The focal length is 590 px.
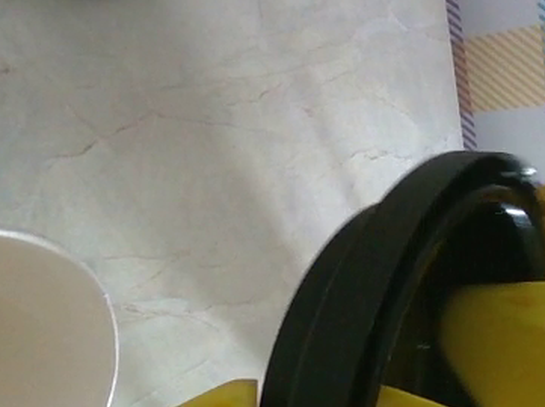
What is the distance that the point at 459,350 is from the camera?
0.120m

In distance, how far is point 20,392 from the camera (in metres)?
0.214

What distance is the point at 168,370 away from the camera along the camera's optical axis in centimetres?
35.3

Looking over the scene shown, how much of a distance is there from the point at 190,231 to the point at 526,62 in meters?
0.467

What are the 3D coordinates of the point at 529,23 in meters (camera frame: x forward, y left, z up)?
(0.628, -0.281, 0.198)

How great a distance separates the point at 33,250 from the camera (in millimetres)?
185

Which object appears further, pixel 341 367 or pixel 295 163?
pixel 295 163

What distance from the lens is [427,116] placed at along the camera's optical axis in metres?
0.589

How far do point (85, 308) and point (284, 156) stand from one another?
0.248 m

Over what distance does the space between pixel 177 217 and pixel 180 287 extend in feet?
0.137

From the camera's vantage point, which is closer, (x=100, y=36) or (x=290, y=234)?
(x=100, y=36)

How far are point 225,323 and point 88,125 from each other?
154mm

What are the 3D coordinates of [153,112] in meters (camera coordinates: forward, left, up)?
(0.344, 0.068, 0.053)

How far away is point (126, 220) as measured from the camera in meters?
0.331

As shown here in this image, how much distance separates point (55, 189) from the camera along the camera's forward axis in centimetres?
30.1

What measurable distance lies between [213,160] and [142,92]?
6.4 cm

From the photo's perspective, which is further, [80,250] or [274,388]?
[80,250]

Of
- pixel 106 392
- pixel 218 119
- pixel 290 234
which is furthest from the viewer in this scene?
pixel 290 234

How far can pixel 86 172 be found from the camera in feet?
1.030

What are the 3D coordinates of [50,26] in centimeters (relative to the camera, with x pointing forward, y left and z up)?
(29.8, 11.0, 8.8)

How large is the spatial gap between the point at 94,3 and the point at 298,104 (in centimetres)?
17.0

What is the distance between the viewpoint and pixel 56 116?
0.301m

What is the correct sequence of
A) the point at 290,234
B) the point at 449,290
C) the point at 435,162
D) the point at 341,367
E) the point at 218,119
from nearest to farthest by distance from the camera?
1. the point at 341,367
2. the point at 435,162
3. the point at 449,290
4. the point at 218,119
5. the point at 290,234
